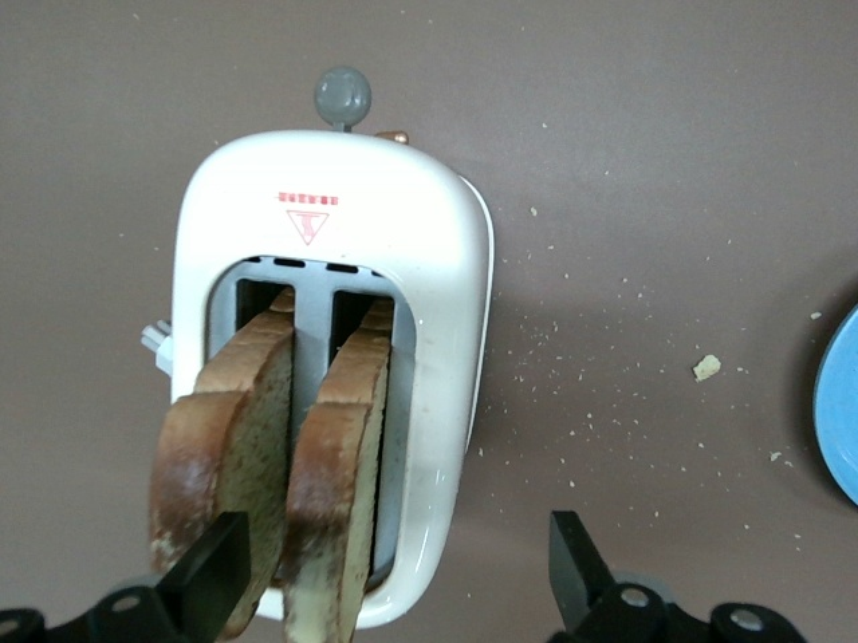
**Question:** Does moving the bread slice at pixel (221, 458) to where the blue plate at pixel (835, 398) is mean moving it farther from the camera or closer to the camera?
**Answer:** farther

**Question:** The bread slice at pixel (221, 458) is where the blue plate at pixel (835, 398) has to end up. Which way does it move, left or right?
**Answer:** left

